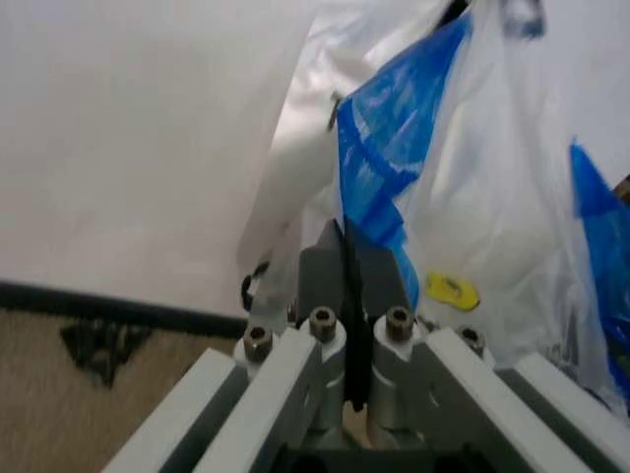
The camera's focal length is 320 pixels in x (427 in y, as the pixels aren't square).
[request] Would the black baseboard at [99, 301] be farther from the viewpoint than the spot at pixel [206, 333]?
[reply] no
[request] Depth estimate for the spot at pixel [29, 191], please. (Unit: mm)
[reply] 387 millimeters
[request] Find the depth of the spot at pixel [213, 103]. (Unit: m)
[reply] 0.365 meters
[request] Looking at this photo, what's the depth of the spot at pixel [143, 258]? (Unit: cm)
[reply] 47.8 centimeters
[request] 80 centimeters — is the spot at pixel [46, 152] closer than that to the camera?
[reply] yes
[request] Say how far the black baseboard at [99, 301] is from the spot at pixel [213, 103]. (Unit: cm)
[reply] 33.4 centimeters
